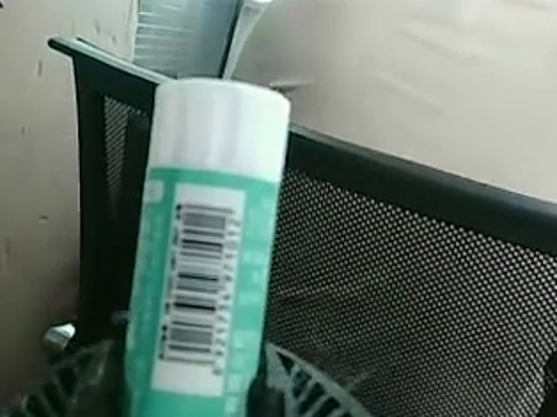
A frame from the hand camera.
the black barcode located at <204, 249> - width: 10 mm
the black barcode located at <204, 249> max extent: 25 mm
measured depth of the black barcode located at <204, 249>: 126 mm
